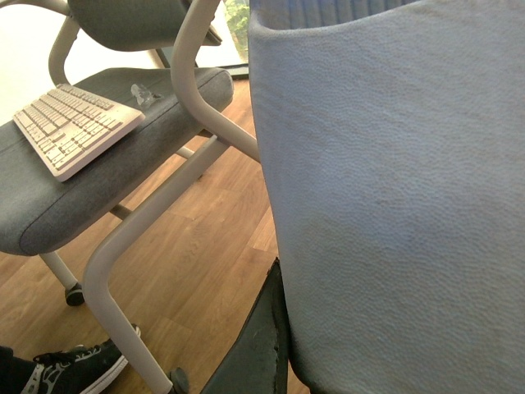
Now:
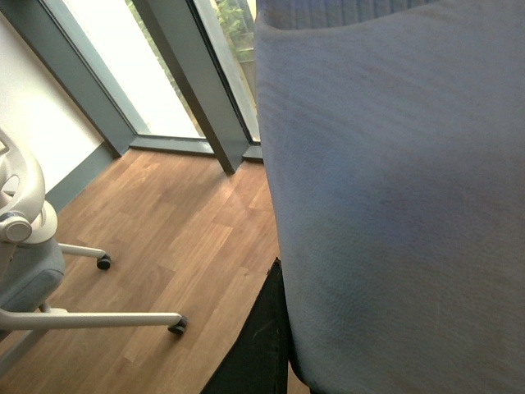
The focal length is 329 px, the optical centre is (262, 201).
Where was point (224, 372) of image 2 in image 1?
on the gripper
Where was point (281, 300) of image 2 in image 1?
on the gripper
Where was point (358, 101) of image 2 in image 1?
moved
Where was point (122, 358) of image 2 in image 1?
hidden
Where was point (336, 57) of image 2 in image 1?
moved
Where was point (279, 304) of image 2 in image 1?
on the gripper
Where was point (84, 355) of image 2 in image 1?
hidden
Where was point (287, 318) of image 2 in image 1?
on the gripper
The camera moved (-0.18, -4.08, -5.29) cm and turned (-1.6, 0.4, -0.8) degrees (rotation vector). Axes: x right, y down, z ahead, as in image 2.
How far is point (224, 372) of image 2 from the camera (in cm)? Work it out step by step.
In image 1: it moves with the camera, so can't triangulate
Depth by eye ≈ 5.6 cm
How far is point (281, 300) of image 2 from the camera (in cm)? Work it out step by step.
In image 1: it moves with the camera, so can't triangulate
Depth by eye ≈ 6.5 cm
